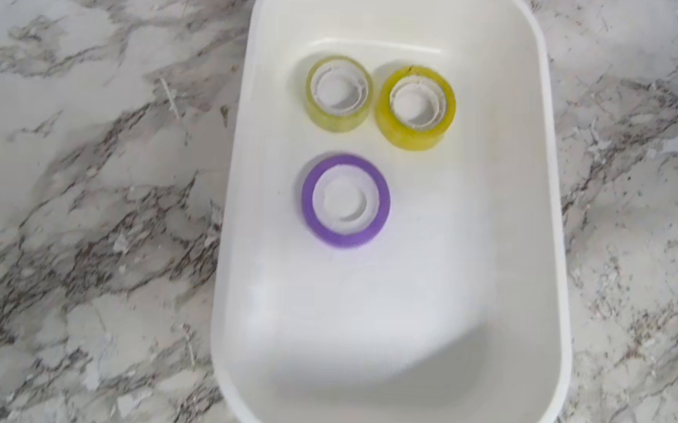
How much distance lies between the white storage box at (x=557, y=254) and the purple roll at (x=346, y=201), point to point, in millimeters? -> 117
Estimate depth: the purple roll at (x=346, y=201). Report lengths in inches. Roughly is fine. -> 12
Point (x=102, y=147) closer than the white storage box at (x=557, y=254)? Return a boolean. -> false
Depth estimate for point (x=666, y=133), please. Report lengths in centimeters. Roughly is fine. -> 34
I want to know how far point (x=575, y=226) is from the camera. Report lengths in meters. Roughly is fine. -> 0.32
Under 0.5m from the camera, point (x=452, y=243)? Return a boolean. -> true
